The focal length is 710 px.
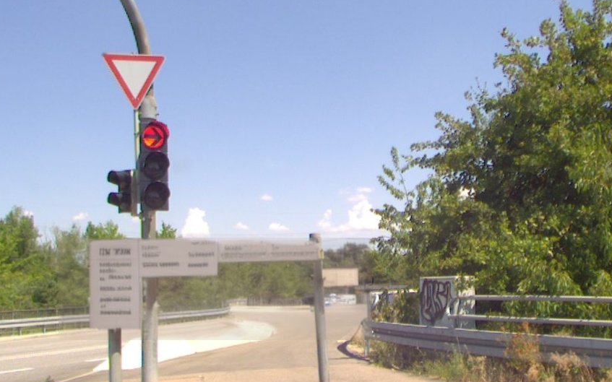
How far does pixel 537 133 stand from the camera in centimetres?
1120

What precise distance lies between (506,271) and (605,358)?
2.69 meters

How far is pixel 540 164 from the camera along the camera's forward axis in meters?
10.3

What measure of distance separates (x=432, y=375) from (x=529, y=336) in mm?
1764

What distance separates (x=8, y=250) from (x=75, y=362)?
84.5ft

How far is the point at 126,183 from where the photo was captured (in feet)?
32.5

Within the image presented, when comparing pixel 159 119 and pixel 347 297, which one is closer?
pixel 347 297

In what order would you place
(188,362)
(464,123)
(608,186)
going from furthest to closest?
(188,362) > (464,123) > (608,186)

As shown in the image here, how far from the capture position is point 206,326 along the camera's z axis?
14.9 feet

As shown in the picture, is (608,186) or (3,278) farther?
(3,278)

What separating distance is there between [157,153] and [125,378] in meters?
3.53

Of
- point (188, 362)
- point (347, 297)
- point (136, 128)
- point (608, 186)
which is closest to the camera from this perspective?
point (347, 297)

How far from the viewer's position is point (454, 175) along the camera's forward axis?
1168 cm

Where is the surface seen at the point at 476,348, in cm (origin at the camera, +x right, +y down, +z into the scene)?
(221, 195, 890)

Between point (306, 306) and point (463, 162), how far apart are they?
23.9 feet

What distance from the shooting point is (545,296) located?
10.1 metres

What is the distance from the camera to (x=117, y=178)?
32.1 feet

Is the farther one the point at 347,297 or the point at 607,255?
the point at 607,255

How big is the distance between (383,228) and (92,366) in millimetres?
8577

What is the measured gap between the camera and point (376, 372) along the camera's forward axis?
9921 millimetres

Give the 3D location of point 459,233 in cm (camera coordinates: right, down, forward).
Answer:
(258, 68, 1176)

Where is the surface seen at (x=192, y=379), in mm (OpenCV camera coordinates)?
(-1643, 2644, 10213)

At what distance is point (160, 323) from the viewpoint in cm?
441
